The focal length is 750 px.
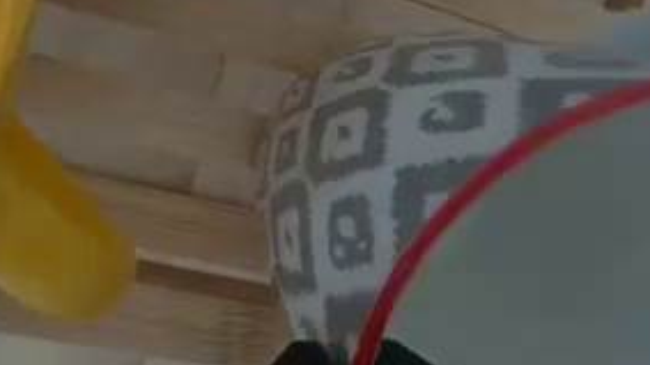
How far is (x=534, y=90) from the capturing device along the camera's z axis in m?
0.109

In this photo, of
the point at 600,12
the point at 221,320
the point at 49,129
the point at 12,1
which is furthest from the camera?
the point at 600,12

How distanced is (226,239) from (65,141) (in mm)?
50

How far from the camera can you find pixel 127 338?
0.653 feet

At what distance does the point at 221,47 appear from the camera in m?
0.196

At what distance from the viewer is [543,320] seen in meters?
0.133

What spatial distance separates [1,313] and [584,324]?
0.141m

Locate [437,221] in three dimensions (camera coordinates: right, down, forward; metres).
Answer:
(0.015, 0.005, 0.101)

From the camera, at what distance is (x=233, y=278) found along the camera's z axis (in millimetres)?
208

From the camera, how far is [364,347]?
0.100 meters

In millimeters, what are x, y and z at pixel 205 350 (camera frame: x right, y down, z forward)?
(-34, 48, 207)

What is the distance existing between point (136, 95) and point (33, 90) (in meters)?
0.025

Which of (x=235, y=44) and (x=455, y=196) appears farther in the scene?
(x=235, y=44)

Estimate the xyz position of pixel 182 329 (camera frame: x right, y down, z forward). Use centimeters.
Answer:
(-4.0, 4.1, 20.4)

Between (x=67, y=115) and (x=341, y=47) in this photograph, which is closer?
(x=67, y=115)

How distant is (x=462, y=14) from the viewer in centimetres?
21.8

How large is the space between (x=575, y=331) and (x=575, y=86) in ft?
0.161

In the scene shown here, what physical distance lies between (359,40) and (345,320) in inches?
4.73

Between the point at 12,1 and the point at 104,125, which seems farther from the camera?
the point at 104,125

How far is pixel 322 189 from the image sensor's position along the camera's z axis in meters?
0.121

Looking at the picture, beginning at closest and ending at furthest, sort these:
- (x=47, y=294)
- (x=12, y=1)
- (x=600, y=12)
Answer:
(x=12, y=1) → (x=47, y=294) → (x=600, y=12)

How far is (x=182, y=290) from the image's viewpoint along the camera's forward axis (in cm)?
20.3

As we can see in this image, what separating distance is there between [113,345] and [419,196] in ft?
0.409
